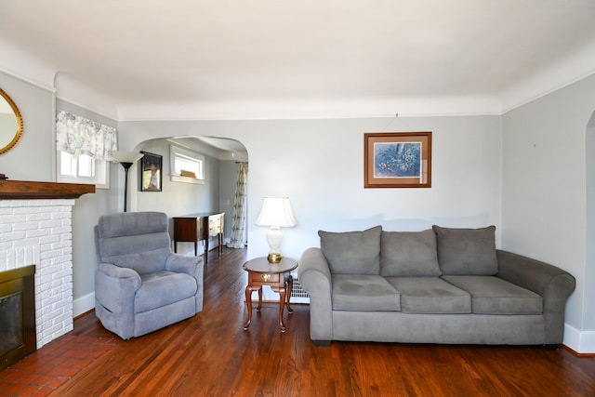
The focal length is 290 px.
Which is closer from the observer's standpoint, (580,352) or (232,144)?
(580,352)

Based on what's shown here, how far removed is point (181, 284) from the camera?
2.80 meters

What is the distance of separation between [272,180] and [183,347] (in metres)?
1.91

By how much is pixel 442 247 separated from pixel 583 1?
210 centimetres

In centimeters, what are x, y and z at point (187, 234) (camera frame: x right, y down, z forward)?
(-190, 63, 500)

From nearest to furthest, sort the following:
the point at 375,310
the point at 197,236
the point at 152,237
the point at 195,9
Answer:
the point at 195,9 < the point at 375,310 < the point at 152,237 < the point at 197,236

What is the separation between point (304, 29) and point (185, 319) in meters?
2.80

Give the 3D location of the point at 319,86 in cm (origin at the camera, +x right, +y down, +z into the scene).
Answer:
(22, -112, 290)

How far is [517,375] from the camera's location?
2.06 m

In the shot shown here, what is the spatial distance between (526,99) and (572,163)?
831mm

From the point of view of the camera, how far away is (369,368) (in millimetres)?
2143

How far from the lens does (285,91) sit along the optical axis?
3.06 meters

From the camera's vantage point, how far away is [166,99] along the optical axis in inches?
130

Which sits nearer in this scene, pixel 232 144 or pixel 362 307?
pixel 362 307

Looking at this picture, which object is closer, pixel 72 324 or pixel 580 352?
pixel 580 352

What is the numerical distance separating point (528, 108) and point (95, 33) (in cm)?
376

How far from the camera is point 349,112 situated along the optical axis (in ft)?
11.1

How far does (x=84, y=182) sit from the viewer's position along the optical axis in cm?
308

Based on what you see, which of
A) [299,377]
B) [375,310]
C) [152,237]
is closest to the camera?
[299,377]

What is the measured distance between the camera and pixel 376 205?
11.0 feet

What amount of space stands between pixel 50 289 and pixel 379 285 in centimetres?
285

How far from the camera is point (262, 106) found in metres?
3.42

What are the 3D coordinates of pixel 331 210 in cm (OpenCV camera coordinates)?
(40, 14, 341)
